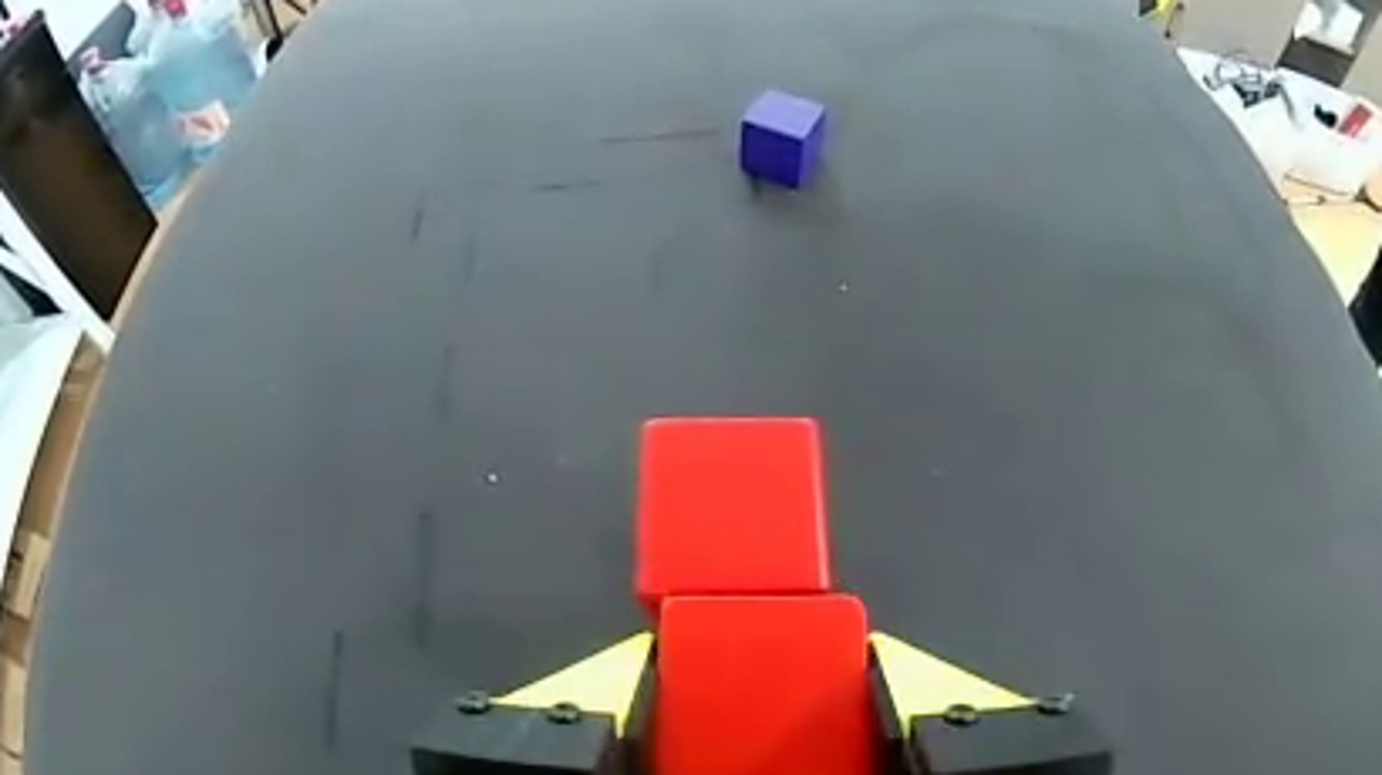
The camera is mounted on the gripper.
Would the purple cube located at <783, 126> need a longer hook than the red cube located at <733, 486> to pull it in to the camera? yes
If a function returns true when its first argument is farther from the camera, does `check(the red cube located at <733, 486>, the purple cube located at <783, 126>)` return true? no
